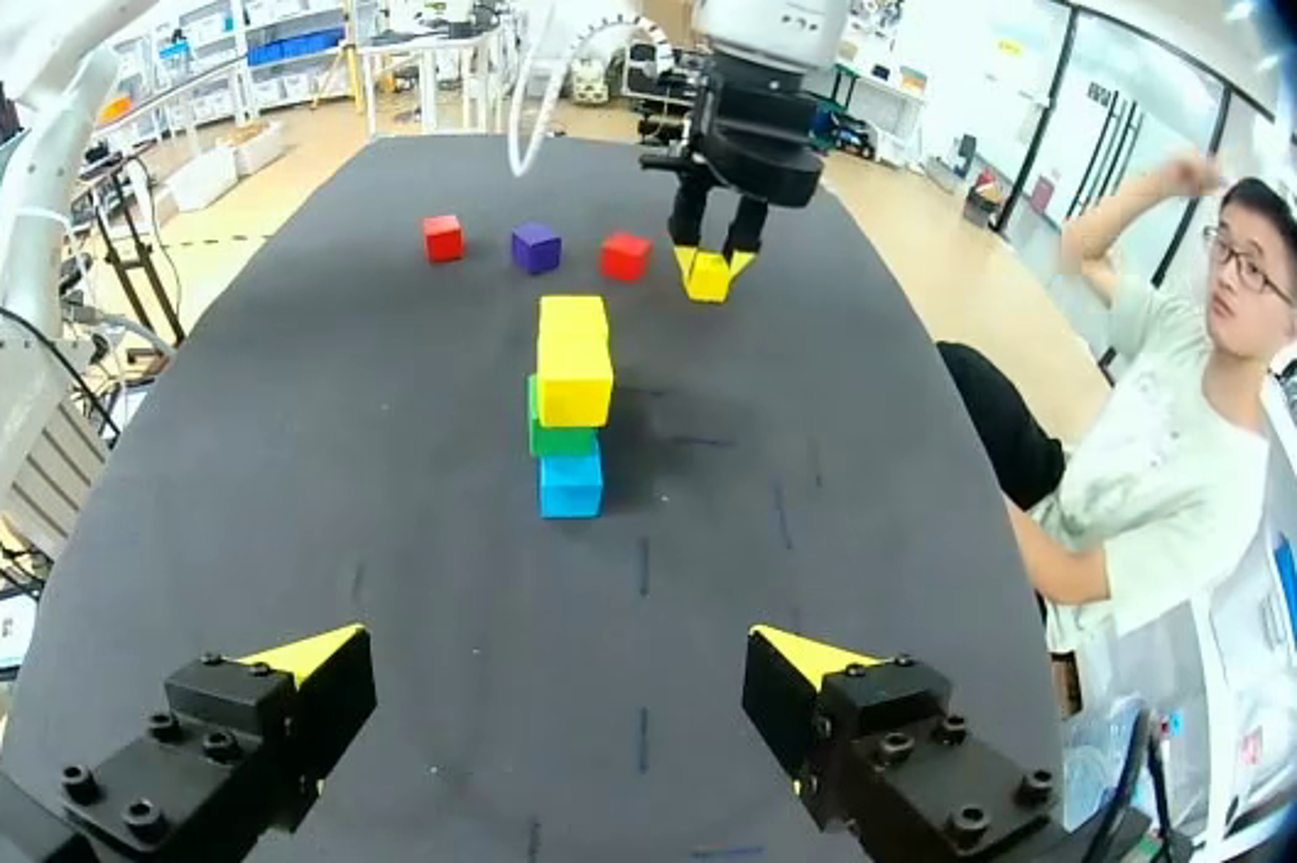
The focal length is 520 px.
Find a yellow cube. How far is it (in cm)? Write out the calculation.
Location: (574, 373)
Opposite edges: (574, 334), (574, 427)
Span in pixels = 427 - 334 = 93 px
True span ~ 4.2 cm
Depth = focal length * true span / span in pixels = 520 * 4.2 / 93 = 23.5 cm
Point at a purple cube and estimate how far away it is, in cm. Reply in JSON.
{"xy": [538, 243], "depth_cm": 38.9}
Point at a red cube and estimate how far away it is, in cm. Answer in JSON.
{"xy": [445, 236], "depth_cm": 40.3}
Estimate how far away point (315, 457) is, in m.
0.287
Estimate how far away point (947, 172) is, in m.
2.787
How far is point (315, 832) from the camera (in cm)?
16.3
